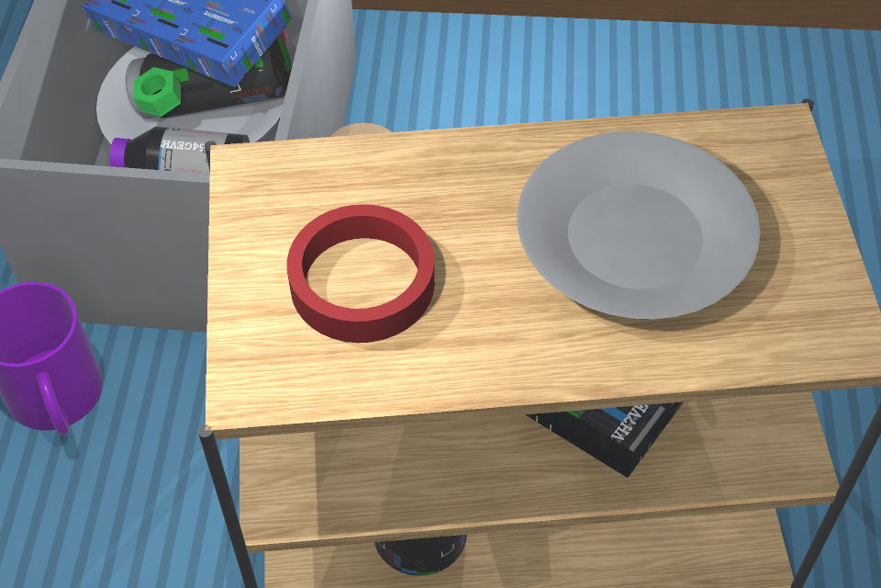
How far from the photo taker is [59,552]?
113.5 cm

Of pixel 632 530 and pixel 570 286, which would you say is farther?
pixel 632 530

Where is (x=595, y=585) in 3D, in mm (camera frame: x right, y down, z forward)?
(128, 241, 1100)

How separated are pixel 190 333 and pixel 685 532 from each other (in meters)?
0.496

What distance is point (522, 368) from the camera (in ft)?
2.762

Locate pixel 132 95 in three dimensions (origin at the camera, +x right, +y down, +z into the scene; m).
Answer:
(-0.295, -0.191, 1.277)

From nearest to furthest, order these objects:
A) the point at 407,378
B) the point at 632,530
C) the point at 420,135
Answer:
1. the point at 407,378
2. the point at 420,135
3. the point at 632,530

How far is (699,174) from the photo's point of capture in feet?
3.014

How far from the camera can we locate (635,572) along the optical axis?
1.107 m

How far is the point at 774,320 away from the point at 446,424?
26.8 centimetres

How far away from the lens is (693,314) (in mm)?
866

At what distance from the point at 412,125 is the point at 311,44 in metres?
0.246

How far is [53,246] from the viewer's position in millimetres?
1182

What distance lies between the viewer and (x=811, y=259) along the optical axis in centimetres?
89.1

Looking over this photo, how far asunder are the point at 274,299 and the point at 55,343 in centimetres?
44.9

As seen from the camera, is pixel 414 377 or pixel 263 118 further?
pixel 263 118

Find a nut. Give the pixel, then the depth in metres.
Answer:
[153,84], 1.252 metres

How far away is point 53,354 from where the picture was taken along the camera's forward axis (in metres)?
1.128
